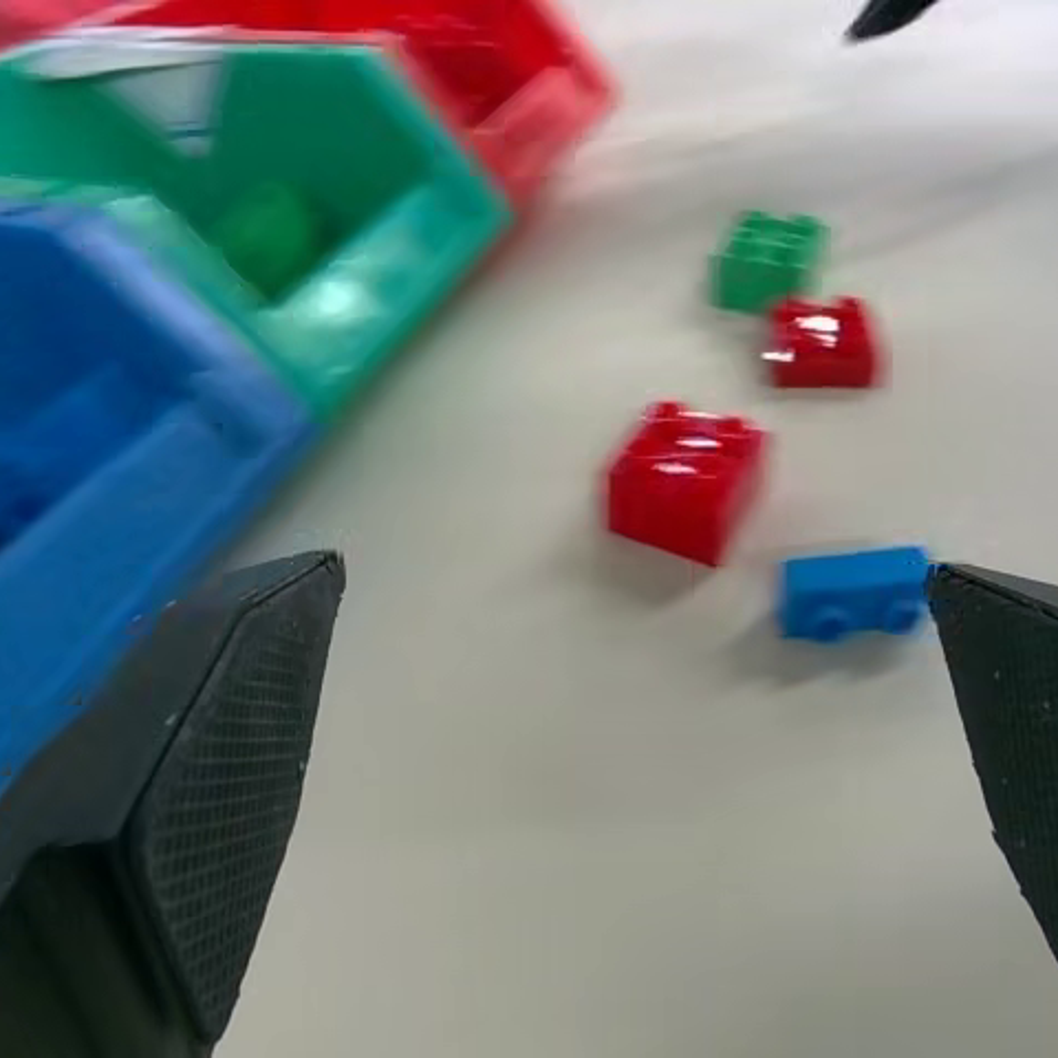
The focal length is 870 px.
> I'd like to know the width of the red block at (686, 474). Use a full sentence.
The physical width of the red block at (686, 474) comes out to 3.6 centimetres.
